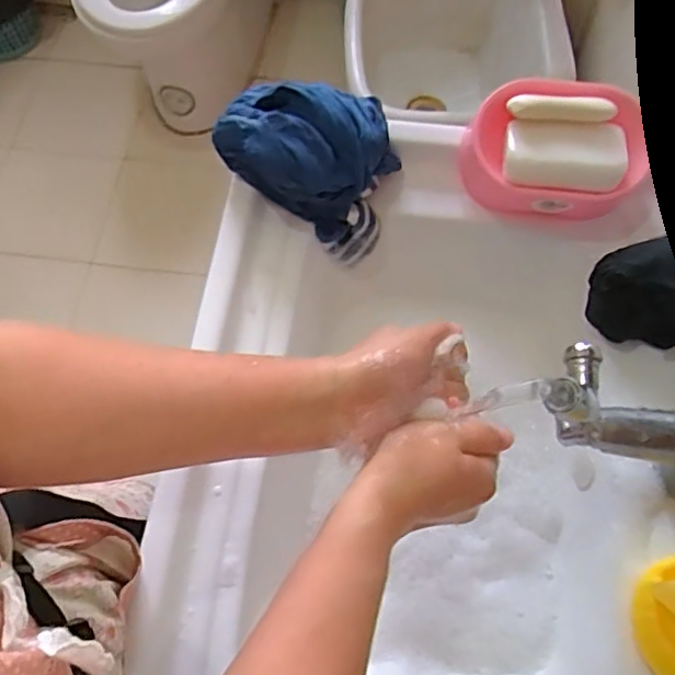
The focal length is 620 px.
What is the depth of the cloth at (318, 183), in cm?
57.7
